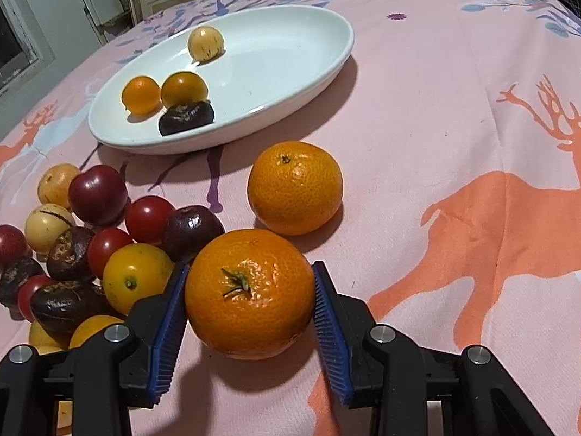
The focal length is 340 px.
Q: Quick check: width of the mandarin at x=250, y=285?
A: Probably around 0.040 m.
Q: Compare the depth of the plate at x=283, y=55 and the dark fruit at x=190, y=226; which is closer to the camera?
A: That's the dark fruit.
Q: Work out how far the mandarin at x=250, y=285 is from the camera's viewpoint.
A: About 0.093 m.
